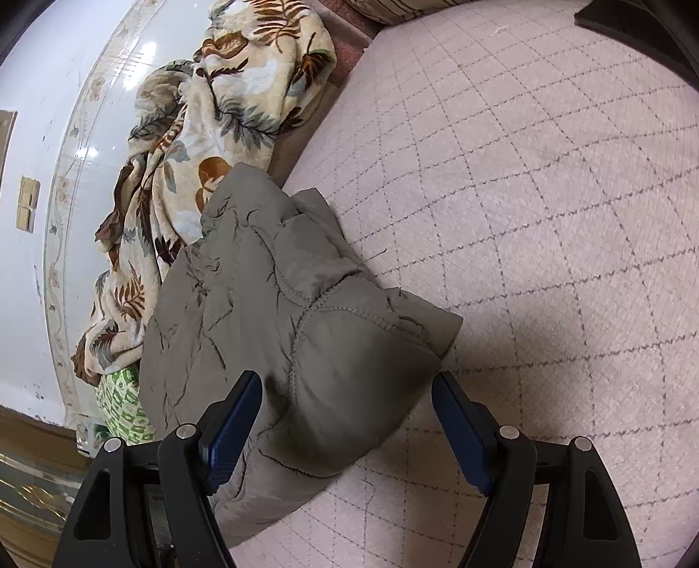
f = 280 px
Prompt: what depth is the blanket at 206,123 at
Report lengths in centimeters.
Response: 34.6

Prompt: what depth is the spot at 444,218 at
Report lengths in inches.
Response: 6.4

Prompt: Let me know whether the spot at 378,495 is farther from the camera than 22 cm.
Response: No

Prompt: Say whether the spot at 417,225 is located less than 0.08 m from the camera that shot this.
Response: No

